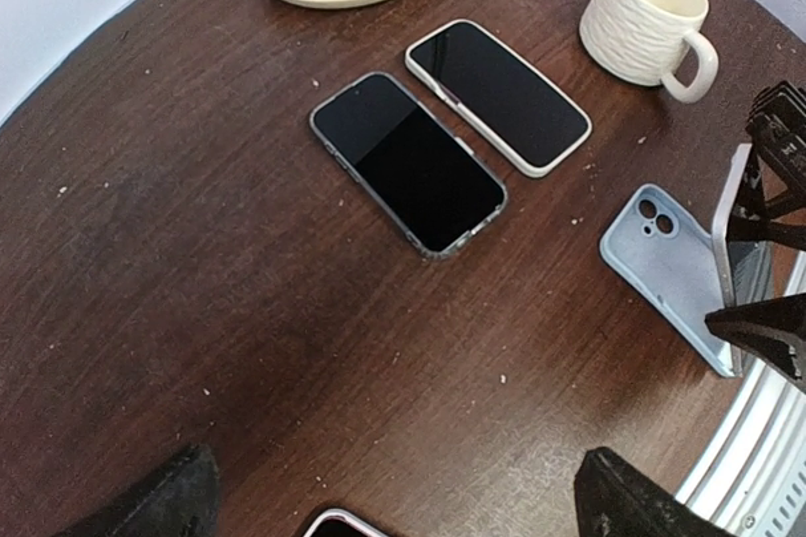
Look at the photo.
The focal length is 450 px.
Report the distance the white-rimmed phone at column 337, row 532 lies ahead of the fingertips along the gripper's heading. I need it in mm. 79 mm.
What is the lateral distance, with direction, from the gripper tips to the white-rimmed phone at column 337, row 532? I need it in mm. 35 mm left.
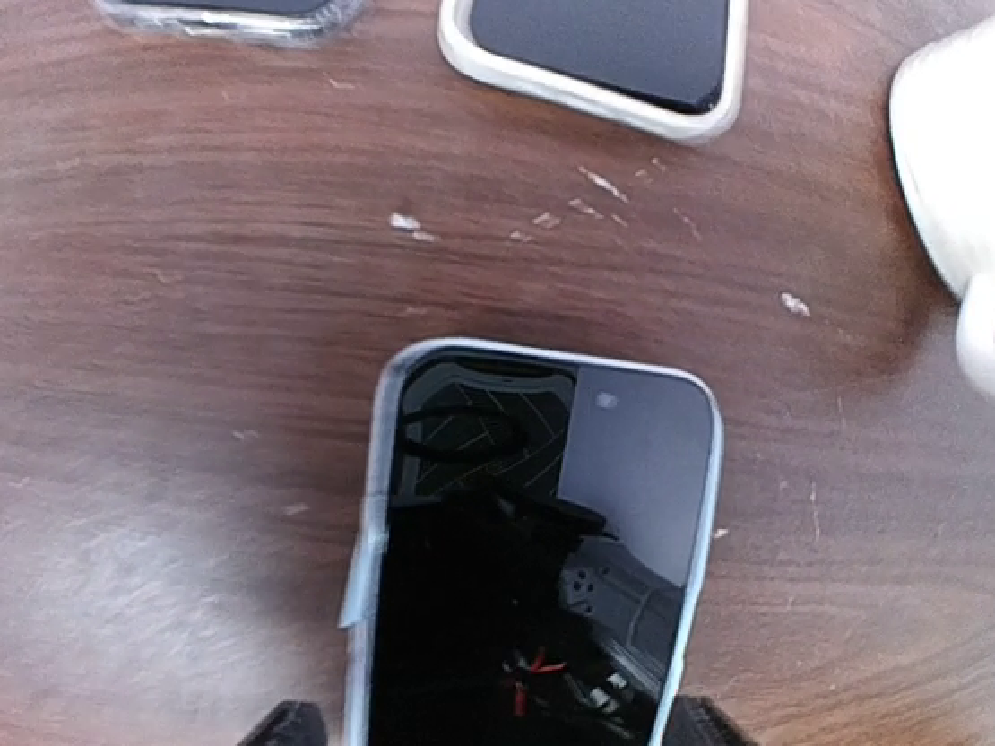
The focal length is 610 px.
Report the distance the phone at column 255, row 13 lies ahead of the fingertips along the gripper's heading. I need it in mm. 82 mm.
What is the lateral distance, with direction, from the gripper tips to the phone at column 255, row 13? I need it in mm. 56 mm left.
